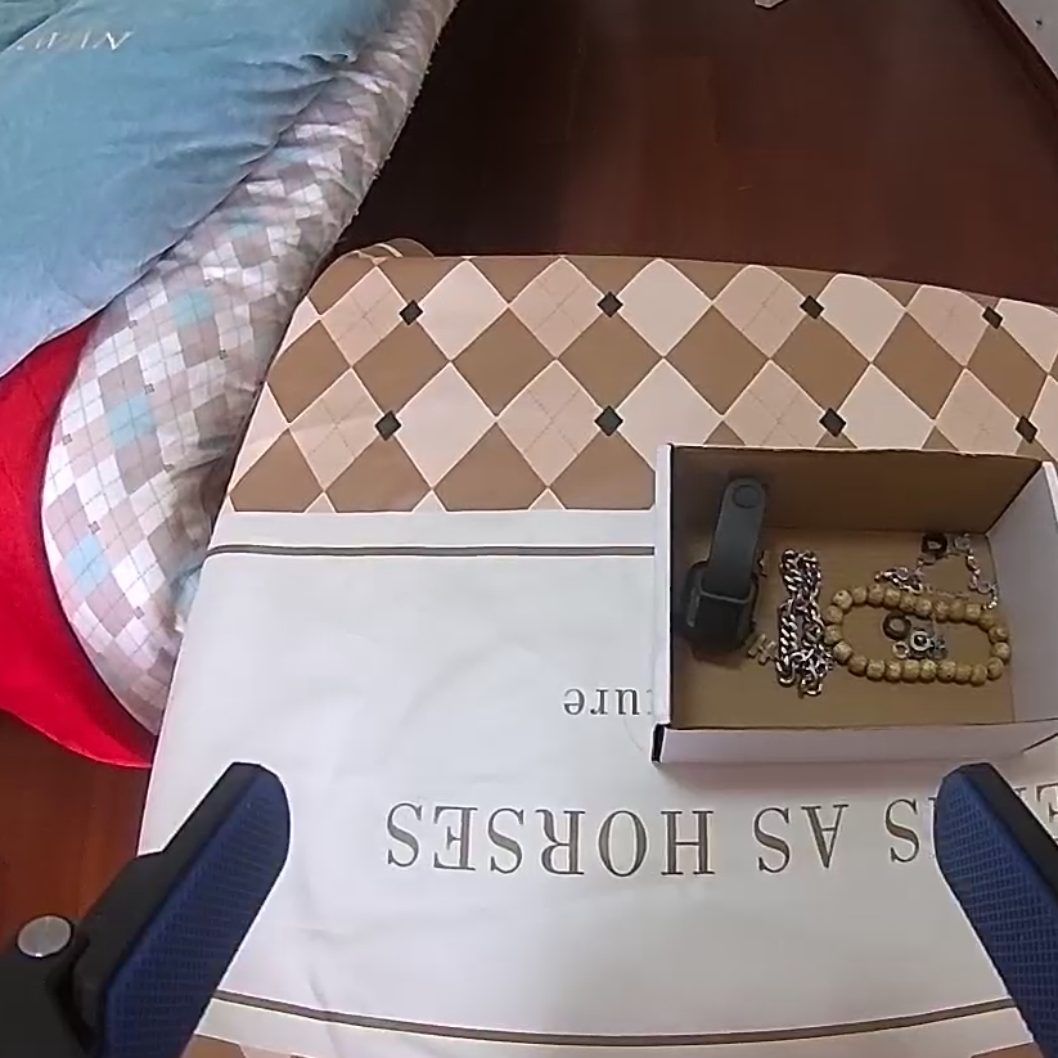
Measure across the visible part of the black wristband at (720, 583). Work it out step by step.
Physical size ≈ 7.7 cm
Opposite edges: (711, 651), (736, 476)
Apparent size = √((736 − 711)² + (651 − 476)²) = 177 px
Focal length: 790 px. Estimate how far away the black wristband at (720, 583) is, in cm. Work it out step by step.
Depth = focal length × physical size / apparent size = 790 × 7.7 / 177 = 34.4 cm
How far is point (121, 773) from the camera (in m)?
0.764
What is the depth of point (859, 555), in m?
0.377
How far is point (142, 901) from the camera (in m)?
0.072
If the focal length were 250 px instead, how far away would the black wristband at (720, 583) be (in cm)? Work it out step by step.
Depth = focal length × physical size / apparent size = 250 × 7.7 / 177 = 10.9 cm
